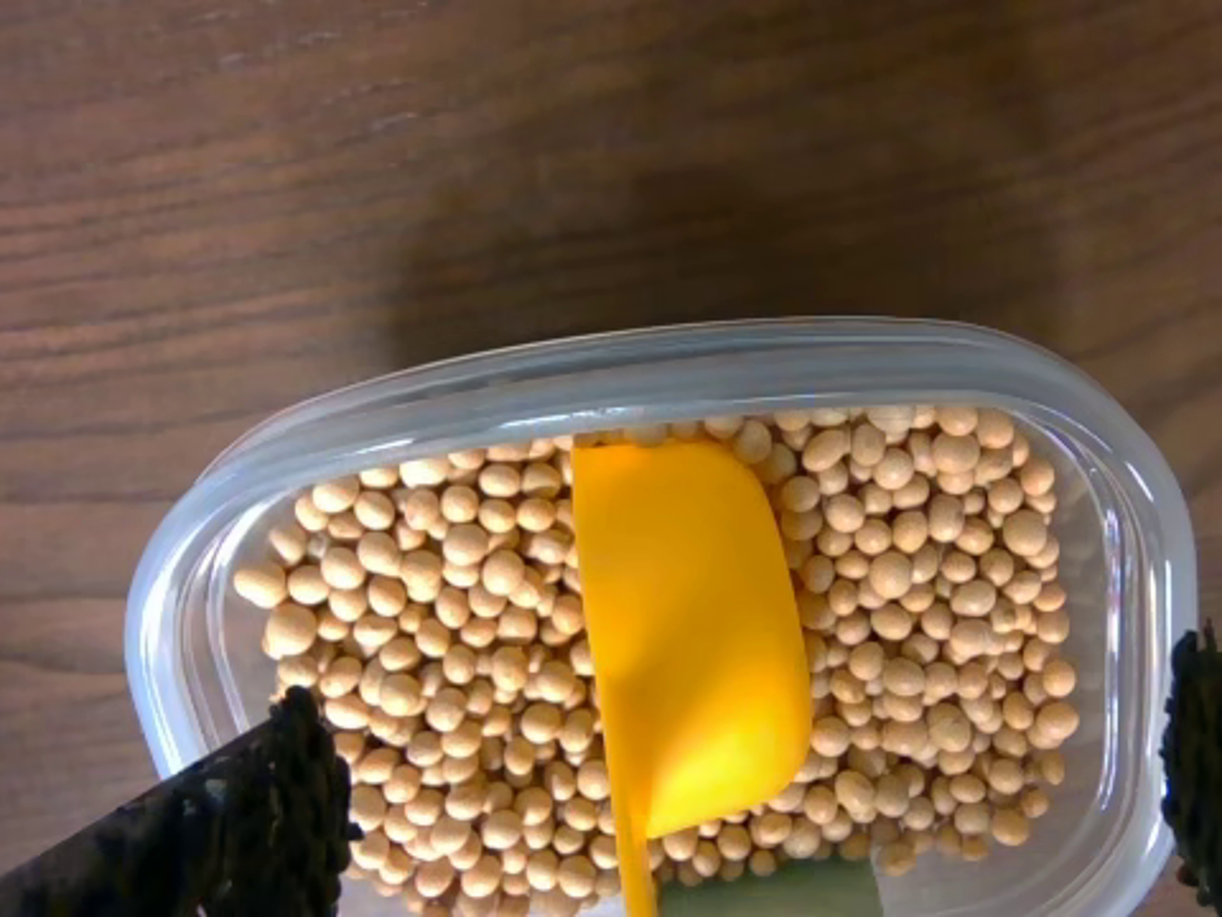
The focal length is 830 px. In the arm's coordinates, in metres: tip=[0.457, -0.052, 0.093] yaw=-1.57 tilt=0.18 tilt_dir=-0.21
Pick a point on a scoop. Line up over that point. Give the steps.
Scoop: pixel (686, 574)
Going straight down, the gripper lands at: (717, 615)
Error right in the image ≈ -0.005 m
Error up in the image ≈ 0.006 m
Image right, in the arm's axes = (cos(yaw), sin(yaw)) = (cos(-1.57), sin(-1.57)) = (0.001, -1.000)
Image up, in the arm's axes = (-sin(yaw), cos(yaw)) = (1.000, 0.001)
Move = error right × image right + error up × image up = -0.005 × (0.001, -1.000) + 0.006 × (1.000, 0.001) = (0.006, 0.005) m
New position = tip + move = (0.457, -0.052) + (0.006, 0.005) = (0.463, -0.047) m
Length of the move = √(0.006² + 0.005²) = 0.008 m
Lined up already (within 0.02 m)? 0.008 < 0.02, so yes
